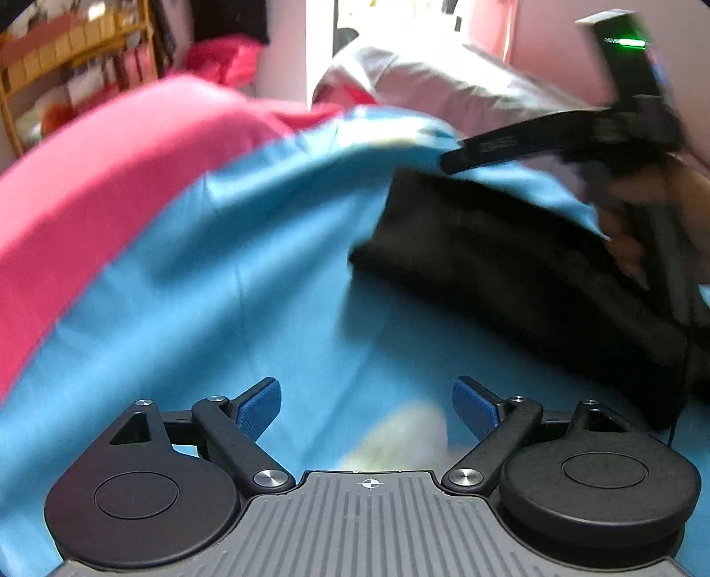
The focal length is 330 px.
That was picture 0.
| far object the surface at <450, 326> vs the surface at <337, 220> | surface at <337, 220> |
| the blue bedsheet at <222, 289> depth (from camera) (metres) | 0.208 |
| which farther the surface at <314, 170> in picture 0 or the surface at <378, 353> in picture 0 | surface at <314, 170> in picture 0 |
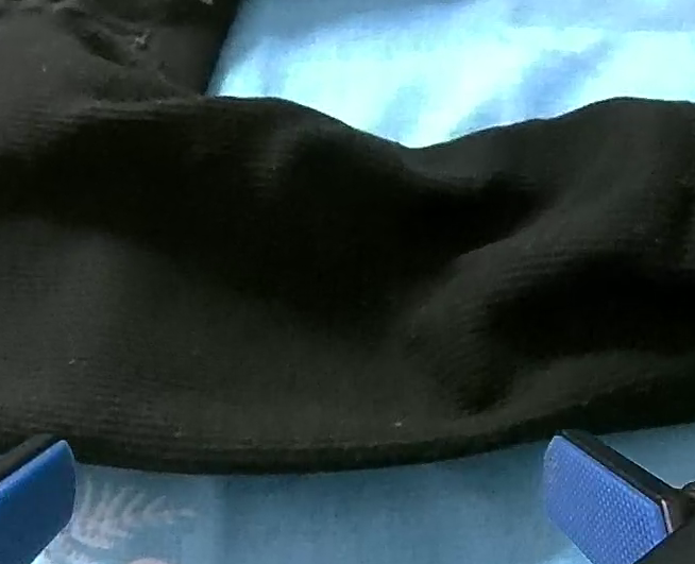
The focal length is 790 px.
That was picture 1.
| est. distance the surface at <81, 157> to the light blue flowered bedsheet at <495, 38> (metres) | 0.163 |
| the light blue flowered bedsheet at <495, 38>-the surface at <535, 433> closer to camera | surface at <535, 433> |
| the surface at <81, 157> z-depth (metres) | 0.230 |
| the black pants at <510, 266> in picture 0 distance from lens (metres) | 0.237 |
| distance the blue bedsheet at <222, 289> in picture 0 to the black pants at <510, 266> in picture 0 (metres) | 0.211 |
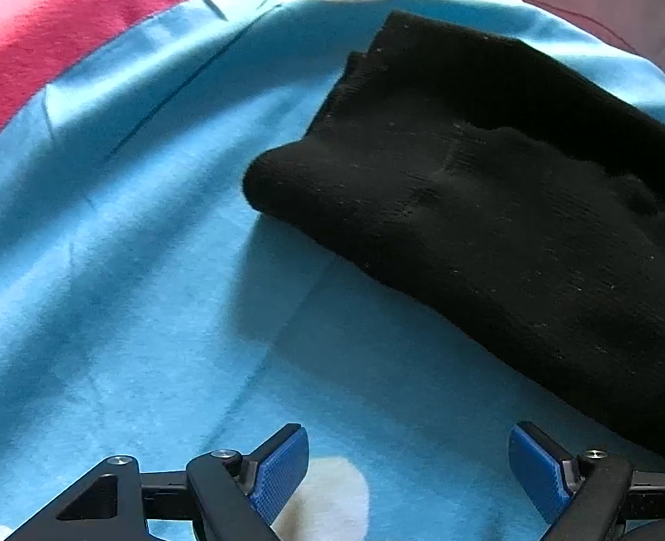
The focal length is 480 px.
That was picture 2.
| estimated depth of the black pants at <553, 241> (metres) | 0.165 |
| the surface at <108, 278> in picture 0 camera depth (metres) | 0.185 |
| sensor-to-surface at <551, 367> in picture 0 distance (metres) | 0.205 |
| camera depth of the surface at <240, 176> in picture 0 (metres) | 0.252 |
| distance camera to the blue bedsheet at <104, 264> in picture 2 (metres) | 0.192 |
